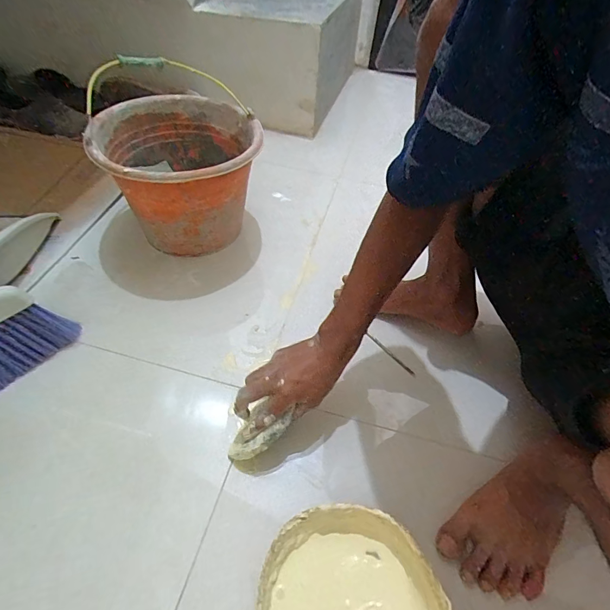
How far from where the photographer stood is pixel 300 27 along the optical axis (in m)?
0.801

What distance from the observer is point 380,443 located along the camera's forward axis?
484 mm

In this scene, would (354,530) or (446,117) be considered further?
(354,530)

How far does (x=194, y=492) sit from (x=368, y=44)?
157.0cm

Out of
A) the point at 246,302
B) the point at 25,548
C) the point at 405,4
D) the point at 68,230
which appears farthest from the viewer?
the point at 405,4

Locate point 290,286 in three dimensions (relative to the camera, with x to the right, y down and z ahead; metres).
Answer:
(-0.027, -0.033, 0.655)

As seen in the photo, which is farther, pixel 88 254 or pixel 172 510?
pixel 88 254

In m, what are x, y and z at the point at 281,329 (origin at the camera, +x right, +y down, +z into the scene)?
(-0.037, 0.039, 0.591)

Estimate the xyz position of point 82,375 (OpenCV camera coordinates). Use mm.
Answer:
(-317, 100, 524)

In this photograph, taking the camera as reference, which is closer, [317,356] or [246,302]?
[317,356]

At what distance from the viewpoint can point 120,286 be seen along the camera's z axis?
63.1 centimetres

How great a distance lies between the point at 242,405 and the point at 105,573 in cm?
21.2

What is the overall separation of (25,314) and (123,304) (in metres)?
0.135

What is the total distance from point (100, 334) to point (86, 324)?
2.8 centimetres

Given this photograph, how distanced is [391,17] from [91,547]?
1612mm

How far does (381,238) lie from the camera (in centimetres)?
42.7

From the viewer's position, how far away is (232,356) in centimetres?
55.1

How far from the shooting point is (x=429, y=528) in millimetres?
419

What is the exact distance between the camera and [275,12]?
838mm

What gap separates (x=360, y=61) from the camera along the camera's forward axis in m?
1.385

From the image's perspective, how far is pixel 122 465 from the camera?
1.478ft

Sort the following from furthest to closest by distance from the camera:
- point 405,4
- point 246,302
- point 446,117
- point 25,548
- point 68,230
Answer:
point 405,4
point 68,230
point 246,302
point 25,548
point 446,117

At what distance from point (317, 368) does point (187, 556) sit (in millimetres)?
241
